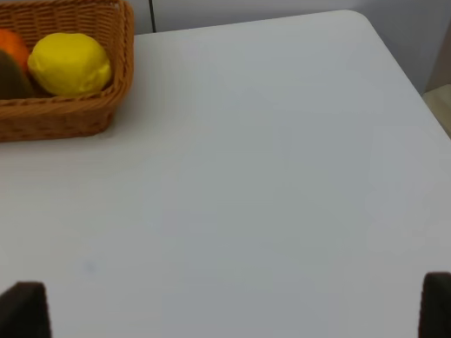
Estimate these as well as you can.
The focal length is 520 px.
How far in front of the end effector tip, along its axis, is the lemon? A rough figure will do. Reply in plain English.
Approx. 0.41 metres.
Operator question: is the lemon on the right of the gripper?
No
